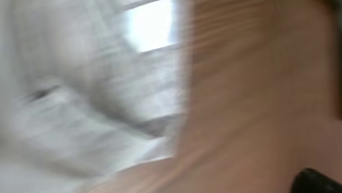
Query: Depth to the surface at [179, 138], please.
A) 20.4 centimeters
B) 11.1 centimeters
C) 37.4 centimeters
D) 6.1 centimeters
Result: C)
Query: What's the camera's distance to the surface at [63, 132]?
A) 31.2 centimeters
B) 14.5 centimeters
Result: A)
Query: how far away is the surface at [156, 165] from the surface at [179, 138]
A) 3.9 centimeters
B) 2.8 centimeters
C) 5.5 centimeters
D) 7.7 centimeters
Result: A)
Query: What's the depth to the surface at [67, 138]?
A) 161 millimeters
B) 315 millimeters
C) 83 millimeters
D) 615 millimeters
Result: B)
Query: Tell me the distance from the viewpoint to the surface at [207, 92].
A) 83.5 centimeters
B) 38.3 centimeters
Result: B)
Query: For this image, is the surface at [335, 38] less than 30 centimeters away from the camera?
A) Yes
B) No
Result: B)
